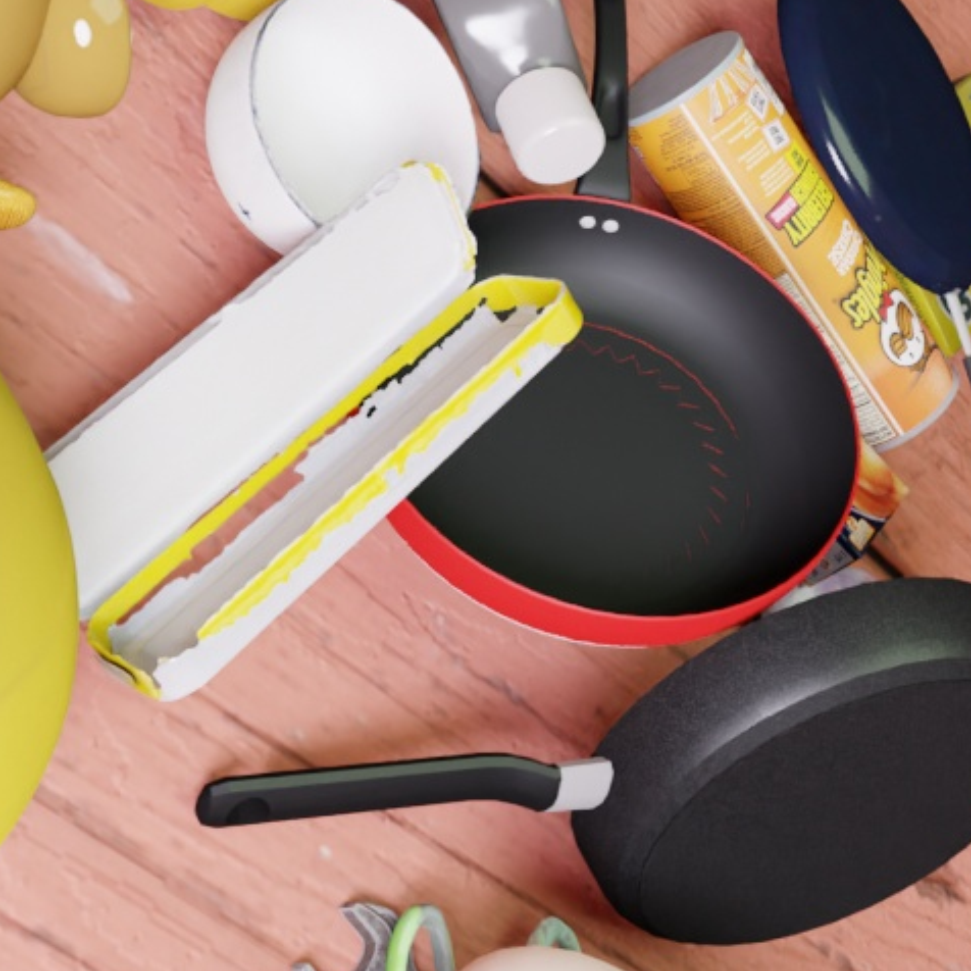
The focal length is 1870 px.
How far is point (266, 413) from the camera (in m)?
0.607
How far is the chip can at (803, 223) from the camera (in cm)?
94.1
